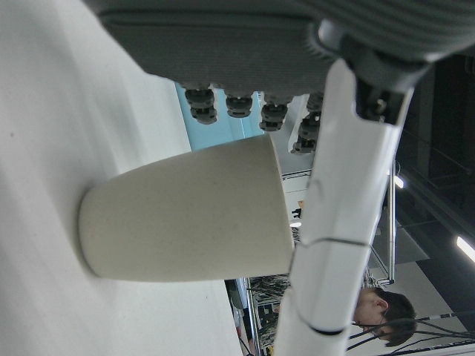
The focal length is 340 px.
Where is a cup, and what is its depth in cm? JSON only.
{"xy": [186, 215], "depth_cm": 15.9}
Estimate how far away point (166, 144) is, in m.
0.396
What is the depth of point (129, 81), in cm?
30.2
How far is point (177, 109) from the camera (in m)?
0.491
